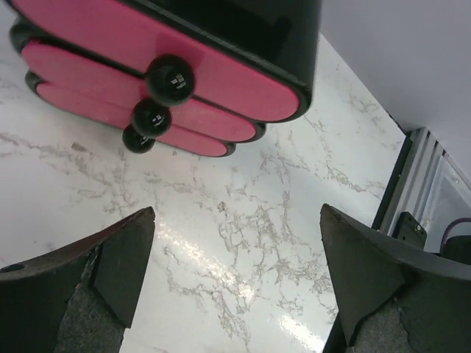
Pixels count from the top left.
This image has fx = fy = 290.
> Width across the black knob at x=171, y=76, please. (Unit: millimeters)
28 millimeters
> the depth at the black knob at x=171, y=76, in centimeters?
16.7 centimeters
